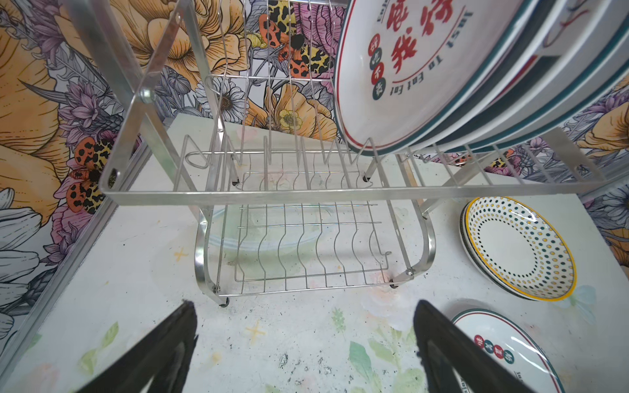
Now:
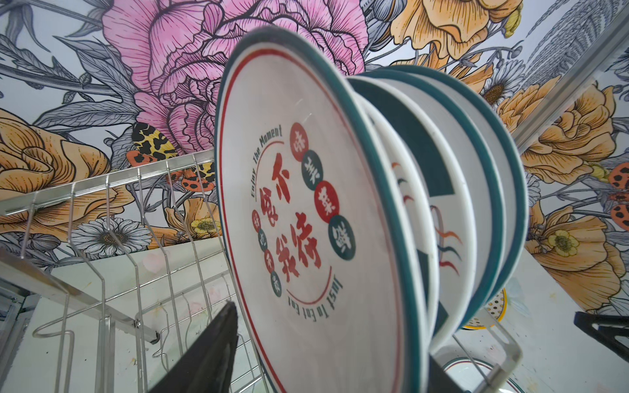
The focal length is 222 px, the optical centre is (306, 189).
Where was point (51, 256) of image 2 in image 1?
[181, 101]
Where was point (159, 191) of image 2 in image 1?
[269, 65]
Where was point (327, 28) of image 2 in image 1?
out of view
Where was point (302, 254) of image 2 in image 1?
[429, 26]
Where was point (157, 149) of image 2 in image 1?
[283, 19]
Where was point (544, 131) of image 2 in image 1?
out of view
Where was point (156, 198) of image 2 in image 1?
[264, 73]
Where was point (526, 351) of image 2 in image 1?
[573, 349]
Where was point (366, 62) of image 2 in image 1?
out of view
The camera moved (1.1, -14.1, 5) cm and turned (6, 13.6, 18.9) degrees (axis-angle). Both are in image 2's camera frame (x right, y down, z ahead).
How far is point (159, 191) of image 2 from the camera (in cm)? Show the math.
In image 1: (269, 65)
Lens distortion: small, but non-square pixels can throw off triangulation
Depth by eye ≈ 39.5 cm
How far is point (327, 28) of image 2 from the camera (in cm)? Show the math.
In image 1: out of view, so can't triangulate
Depth by eye ≈ 29.6 cm
